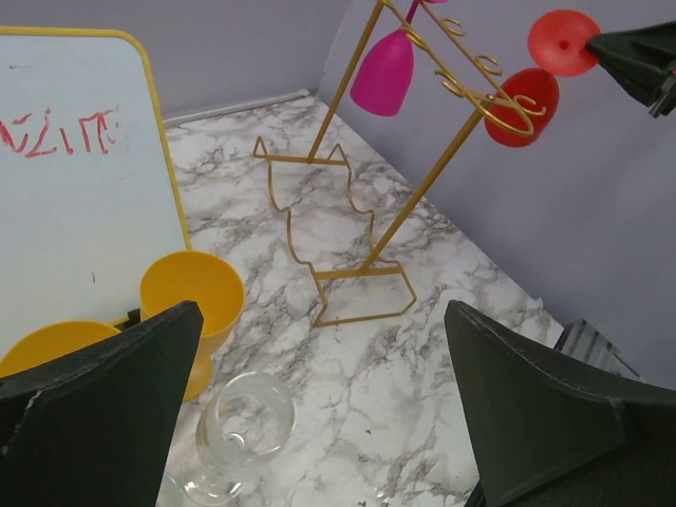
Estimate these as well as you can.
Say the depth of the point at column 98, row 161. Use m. about 0.394 m
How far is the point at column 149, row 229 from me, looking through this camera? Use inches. about 17.3 in
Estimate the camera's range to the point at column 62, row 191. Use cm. about 38.0 cm
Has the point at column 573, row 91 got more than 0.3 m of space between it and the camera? yes
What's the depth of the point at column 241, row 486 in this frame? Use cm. about 41.3 cm
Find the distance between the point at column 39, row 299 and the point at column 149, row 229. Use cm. about 11.8 cm
